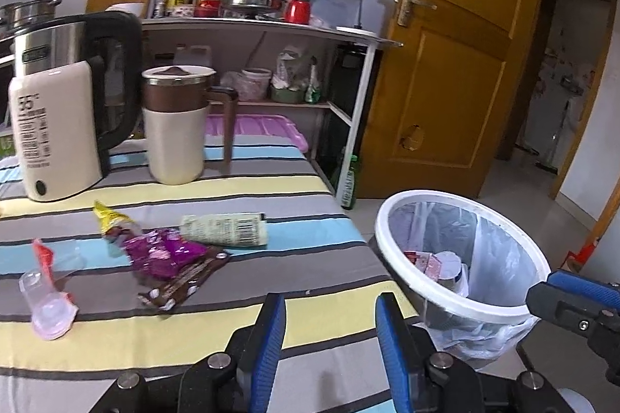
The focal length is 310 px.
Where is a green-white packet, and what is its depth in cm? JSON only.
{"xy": [225, 230], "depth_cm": 27.1}
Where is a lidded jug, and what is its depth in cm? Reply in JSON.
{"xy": [177, 124], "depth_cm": 30.6}
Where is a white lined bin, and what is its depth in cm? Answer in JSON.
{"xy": [476, 305], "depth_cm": 26.2}
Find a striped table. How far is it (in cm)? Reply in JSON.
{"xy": [83, 346], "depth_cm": 15.5}
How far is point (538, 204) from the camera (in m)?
2.010
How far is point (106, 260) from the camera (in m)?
0.226
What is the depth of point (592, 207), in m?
1.850
